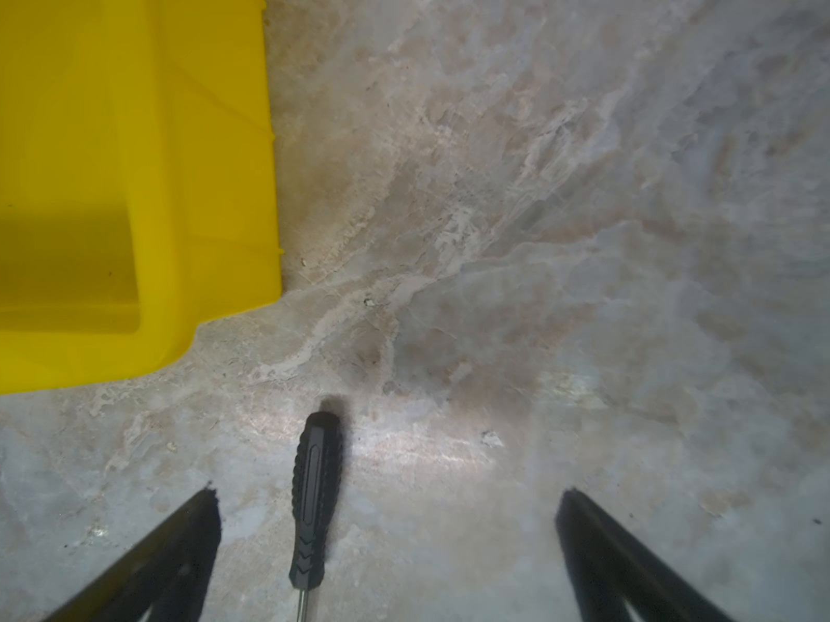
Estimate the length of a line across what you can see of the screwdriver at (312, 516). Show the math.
True size: about 1.6 cm
Opposite edges: (292, 514), (330, 519)
Apparent size = sqrt((330 - 292)^2 + (519 - 514)^2) = 38 px
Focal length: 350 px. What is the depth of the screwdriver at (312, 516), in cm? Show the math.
Distance = focal length * true size / apparent size = 350 * 1.6 / 38 = 14.7 cm
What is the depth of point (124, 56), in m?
0.076
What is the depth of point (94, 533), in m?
0.190
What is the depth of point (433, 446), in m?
0.153
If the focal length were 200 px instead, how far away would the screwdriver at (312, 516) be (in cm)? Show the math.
Distance = focal length * true size / apparent size = 200 * 1.6 / 38 = 8.4 cm
